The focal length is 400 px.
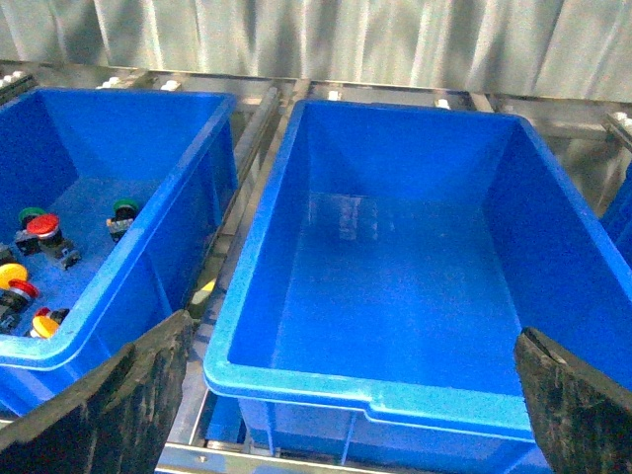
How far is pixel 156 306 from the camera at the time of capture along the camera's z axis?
427 millimetres

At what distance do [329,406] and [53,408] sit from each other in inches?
8.48

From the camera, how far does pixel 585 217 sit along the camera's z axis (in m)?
0.412

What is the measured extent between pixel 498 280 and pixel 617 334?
0.238 meters

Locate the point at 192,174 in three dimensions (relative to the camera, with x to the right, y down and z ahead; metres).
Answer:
(-0.150, -0.081, 0.475)

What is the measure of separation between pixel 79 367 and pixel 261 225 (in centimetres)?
19.9

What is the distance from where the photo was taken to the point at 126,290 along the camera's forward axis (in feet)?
1.182

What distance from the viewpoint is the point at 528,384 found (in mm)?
91

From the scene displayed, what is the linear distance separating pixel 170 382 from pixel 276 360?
0.400 m

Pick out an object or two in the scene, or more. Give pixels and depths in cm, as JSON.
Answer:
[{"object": "empty single-rimmed crate", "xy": [375, 394], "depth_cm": 25.3}]

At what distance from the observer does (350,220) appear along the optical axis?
26.97 inches

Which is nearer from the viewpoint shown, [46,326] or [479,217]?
[46,326]

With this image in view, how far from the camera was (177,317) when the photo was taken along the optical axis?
0.095 meters

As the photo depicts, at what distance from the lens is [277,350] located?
1.576 feet

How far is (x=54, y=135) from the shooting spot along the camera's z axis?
2.318ft

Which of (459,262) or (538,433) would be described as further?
(459,262)

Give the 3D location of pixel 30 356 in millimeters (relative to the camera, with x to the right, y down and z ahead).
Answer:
(-201, 81, 274)

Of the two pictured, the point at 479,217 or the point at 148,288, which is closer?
the point at 148,288
